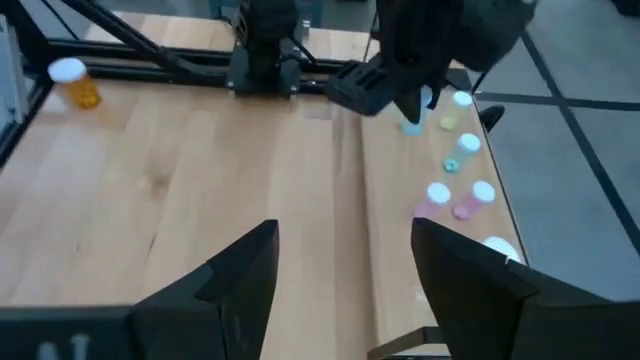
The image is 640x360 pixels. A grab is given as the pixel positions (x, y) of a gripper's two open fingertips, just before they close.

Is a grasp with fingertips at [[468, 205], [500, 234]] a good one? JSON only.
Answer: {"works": false, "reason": "finger_hits_object"}

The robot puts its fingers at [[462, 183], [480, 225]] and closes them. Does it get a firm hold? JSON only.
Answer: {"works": true}

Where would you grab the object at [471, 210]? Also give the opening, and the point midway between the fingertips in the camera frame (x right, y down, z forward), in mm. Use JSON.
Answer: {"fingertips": [[457, 190], [488, 217]], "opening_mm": 48, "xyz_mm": [191, 33, 402]}

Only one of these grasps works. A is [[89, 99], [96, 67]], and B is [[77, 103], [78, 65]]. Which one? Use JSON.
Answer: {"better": "B", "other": "blocked"}

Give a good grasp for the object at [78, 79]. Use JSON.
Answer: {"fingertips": [[55, 93], [98, 75]]}

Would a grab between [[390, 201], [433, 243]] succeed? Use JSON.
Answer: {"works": false, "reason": "misses"}

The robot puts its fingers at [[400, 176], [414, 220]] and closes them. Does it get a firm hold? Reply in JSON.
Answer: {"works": false, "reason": "slips"}

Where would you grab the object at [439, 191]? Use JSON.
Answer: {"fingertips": [[414, 192], [445, 216]]}

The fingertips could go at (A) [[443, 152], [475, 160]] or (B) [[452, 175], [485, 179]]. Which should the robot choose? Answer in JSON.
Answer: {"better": "A", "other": "misses"}

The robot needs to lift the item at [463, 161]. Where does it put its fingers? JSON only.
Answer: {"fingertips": [[445, 145], [476, 165]]}

